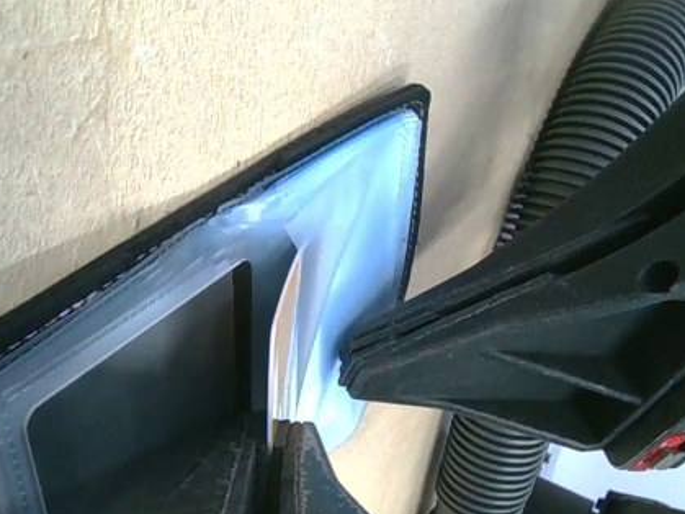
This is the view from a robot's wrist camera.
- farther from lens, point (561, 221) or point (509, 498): point (509, 498)
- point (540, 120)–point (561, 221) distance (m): 0.142
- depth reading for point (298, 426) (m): 0.129
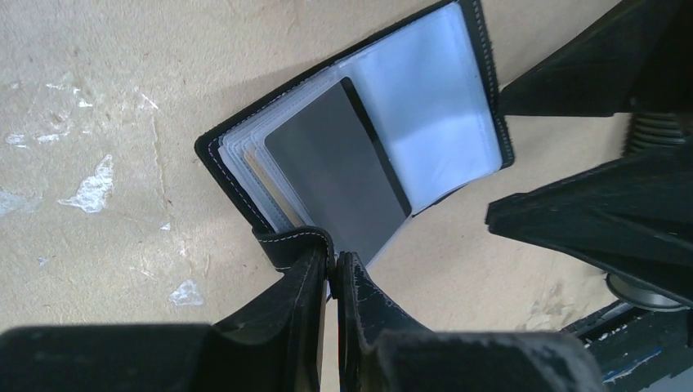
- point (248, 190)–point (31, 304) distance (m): 0.126
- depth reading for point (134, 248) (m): 0.175
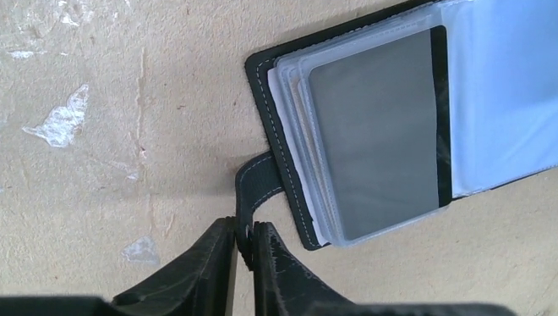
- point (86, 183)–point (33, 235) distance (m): 0.037
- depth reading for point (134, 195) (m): 0.159
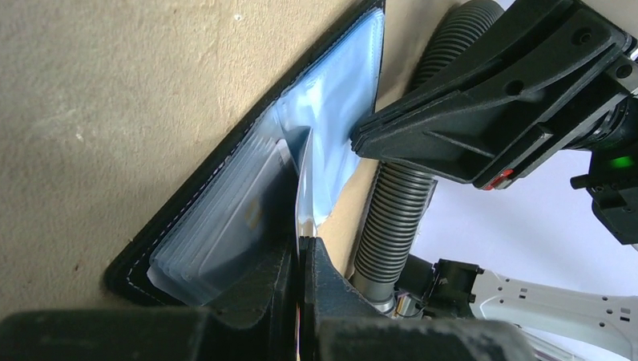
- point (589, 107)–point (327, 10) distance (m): 0.144
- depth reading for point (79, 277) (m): 0.084
